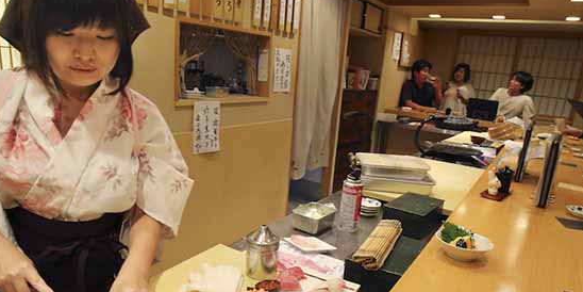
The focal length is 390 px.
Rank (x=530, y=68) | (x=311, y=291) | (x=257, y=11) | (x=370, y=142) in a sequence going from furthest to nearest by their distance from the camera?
(x=530, y=68)
(x=370, y=142)
(x=257, y=11)
(x=311, y=291)

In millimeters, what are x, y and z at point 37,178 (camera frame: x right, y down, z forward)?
(-584, 75, 922)

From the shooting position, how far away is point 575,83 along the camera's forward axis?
661 cm

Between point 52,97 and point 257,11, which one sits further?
point 257,11

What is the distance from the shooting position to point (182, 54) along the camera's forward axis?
8.33ft

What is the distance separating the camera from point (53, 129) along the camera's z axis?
0.96 metres

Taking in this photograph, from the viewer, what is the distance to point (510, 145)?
2.53m

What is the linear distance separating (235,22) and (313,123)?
59.0 inches

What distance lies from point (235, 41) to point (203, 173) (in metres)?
1.05

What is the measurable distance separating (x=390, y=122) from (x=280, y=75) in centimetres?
267

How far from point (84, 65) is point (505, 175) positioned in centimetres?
165

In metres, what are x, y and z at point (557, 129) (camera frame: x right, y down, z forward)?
(1.10, -0.07, 1.59)

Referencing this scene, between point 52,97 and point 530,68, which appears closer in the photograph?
point 52,97

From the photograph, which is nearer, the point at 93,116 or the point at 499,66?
the point at 93,116

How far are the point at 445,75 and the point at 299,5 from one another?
499 cm

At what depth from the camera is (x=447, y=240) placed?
44.5 inches

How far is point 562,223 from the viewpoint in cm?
144

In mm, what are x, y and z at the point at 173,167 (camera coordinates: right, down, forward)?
(-330, 62, 1117)

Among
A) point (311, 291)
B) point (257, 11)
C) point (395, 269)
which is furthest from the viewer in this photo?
point (257, 11)

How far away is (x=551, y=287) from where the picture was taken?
38.3 inches

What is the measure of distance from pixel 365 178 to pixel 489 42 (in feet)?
21.1

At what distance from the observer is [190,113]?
254cm

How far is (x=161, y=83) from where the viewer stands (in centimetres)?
231
